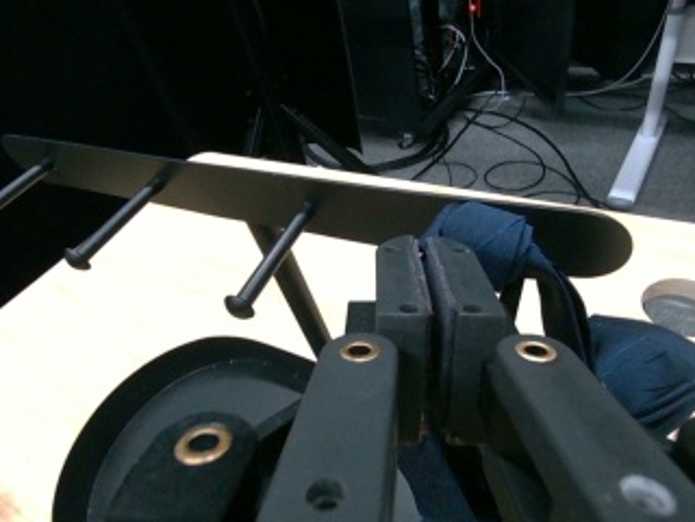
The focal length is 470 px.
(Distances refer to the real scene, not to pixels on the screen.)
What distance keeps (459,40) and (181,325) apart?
1.675 metres

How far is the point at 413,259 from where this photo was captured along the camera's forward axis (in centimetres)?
9.8

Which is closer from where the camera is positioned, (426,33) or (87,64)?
(87,64)

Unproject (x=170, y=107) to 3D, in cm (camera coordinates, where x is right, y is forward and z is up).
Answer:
(-44.0, 121.1, 38.3)

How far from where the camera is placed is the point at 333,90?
1.619 metres

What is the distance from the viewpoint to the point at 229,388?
333 millimetres

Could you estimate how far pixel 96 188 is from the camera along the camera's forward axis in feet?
0.658

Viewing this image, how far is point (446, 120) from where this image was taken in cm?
175.6

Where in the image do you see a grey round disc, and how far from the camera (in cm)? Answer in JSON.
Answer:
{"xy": [685, 305], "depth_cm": 30.3}

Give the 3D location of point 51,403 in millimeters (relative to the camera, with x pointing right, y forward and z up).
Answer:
(-222, 369, -107)

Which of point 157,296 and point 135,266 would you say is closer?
point 157,296

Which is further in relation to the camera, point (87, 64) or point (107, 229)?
point (87, 64)

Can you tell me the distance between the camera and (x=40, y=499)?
0.314 m

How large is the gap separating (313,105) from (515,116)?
74.3 centimetres

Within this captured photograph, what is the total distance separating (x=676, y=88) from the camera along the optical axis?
63.87 inches

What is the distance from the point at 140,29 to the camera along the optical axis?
3.595 feet

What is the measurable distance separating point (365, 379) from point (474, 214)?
5.2 centimetres

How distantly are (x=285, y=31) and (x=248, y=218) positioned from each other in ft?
4.853
